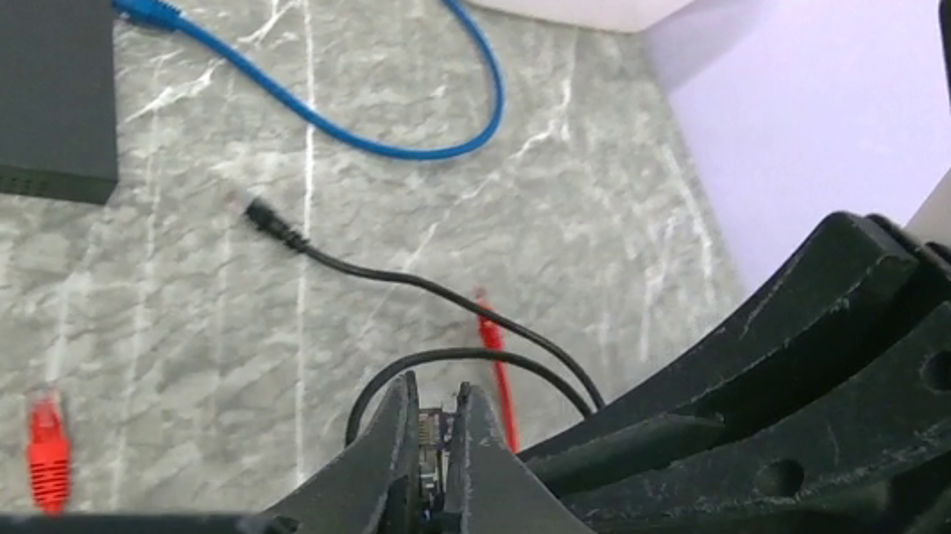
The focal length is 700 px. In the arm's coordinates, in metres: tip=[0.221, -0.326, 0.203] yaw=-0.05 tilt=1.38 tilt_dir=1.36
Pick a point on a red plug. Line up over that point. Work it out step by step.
Red plug: pixel (49, 452)
Spot straight below the gripper: (155, 509)
Offset right in the picture ≈ -0.044 m
Offset up in the picture ≈ 0.014 m
Picture right, in the arm's axes = (cos(yaw), sin(yaw)) = (cos(-0.05), sin(-0.05)) = (0.999, -0.050)
Picture up, in the arm's axes = (-sin(yaw), cos(yaw)) = (0.050, 0.999)
Move = offset right · picture right + offset up · picture up = -0.044 · (0.999, -0.050) + 0.014 · (0.050, 0.999) = (-0.043, 0.016) m
Goal = tip + move = (0.221, -0.326) + (-0.043, 0.016) = (0.178, -0.310) m
Distance to move = √((-0.043)² + 0.016²) = 0.046 m
Lined up before moving (within 0.02 m)? 0.046 ≥ 0.02, so no
